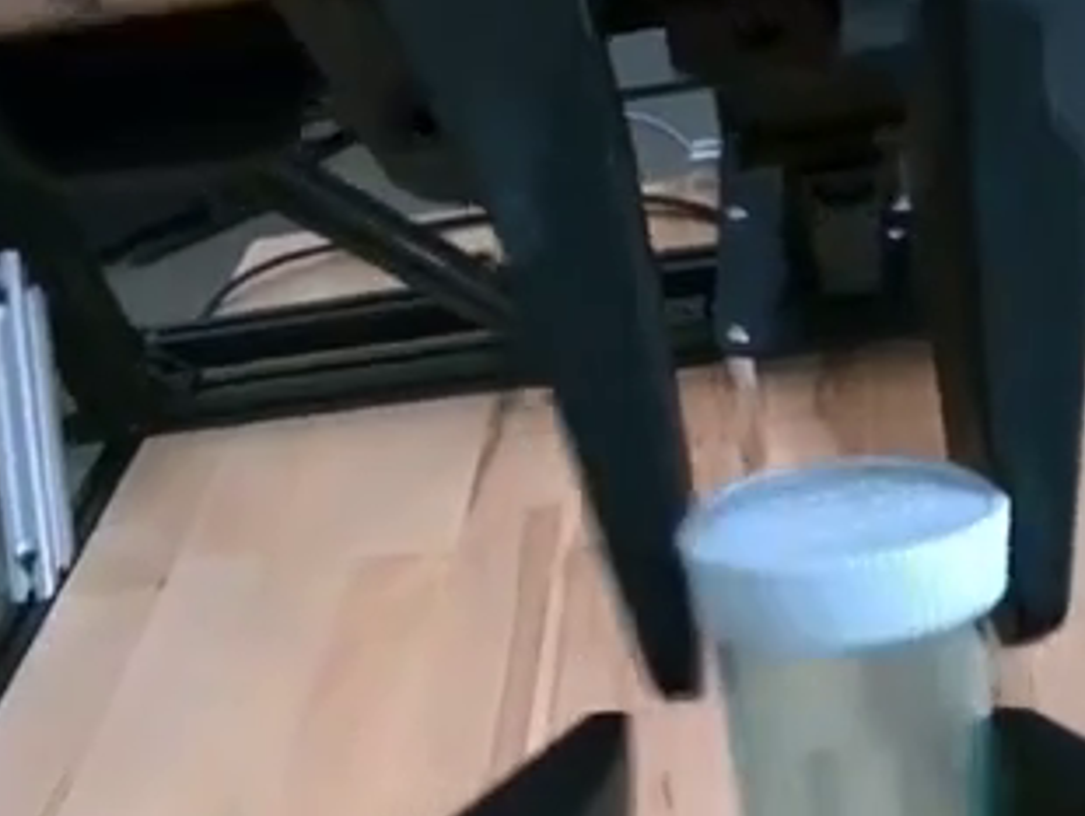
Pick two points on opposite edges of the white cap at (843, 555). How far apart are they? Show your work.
Physical span ~ 2.6 cm
Edge pixels: (692, 581), (1007, 529)
Apparent span = sqrt((1007 - 692)**2 + (581 - 529)**2) = 319 px
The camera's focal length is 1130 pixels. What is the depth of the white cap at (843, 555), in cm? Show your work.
Distance from the camera = focal length * physical span / apparent span = 1130 * 2.6 / 319 = 9.2 cm
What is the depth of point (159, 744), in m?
0.422
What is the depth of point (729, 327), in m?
0.505
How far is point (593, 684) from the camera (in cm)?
40.9
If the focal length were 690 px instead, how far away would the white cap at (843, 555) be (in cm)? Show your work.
Distance from the camera = focal length * physical span / apparent span = 690 * 2.6 / 319 = 5.6 cm
